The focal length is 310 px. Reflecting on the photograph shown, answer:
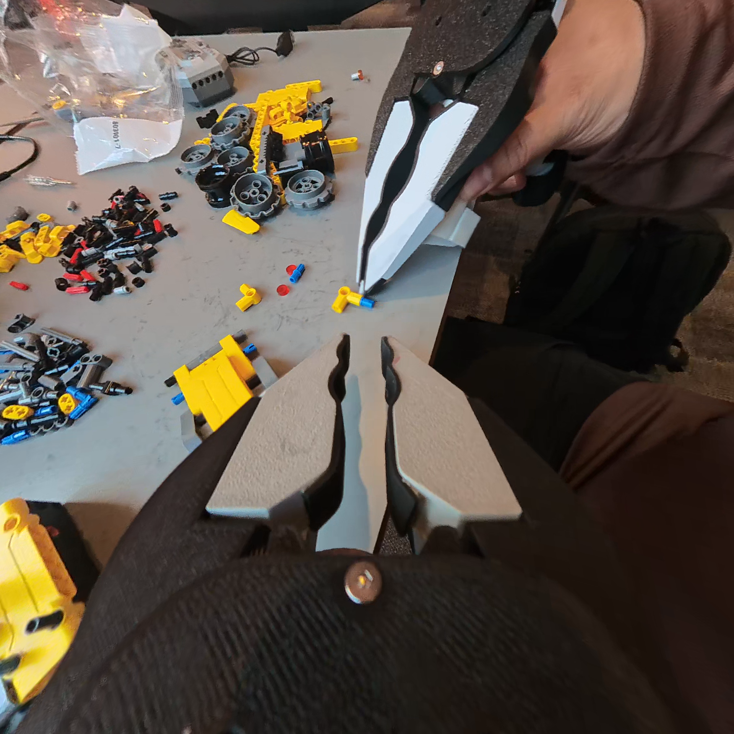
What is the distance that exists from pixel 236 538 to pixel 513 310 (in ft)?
2.764

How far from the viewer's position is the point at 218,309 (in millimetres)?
216

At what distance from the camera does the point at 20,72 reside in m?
0.316

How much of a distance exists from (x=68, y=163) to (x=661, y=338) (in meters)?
0.996

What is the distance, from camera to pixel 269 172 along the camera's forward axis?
26.8 cm

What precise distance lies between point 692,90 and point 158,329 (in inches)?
12.94

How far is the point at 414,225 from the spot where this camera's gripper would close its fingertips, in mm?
66

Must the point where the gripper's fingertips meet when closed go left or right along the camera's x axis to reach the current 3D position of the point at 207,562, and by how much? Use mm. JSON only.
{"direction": "left", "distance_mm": 29}

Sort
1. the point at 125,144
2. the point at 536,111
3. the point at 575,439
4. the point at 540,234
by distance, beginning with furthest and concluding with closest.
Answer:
the point at 540,234, the point at 125,144, the point at 575,439, the point at 536,111

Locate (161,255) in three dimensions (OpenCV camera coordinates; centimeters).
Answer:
(-16.6, -9.0, 24.9)

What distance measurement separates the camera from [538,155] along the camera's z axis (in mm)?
159

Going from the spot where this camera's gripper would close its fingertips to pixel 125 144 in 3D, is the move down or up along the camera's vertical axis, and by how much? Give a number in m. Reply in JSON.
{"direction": "up", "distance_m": 0.206}

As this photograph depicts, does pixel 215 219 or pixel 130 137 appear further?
pixel 130 137

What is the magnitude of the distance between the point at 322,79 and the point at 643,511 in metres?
0.496

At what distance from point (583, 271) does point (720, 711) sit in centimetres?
60.0

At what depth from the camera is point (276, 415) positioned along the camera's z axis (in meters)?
0.087

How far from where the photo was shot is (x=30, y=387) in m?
0.195

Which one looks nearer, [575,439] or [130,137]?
[575,439]

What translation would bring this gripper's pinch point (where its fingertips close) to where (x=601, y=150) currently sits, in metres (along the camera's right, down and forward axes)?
(0.135, -0.110, 0.025)

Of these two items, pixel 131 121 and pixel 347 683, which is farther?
pixel 131 121

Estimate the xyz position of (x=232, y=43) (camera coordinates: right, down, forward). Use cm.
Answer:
(-19.3, -46.3, 44.1)

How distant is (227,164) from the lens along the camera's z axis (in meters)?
0.279

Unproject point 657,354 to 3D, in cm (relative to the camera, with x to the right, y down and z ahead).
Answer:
(64.1, -2.7, 67.9)

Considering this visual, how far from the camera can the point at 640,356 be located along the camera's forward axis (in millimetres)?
698

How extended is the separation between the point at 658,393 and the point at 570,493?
24.9 cm

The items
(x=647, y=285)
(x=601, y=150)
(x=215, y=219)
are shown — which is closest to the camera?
(x=601, y=150)

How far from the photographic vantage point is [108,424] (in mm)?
184
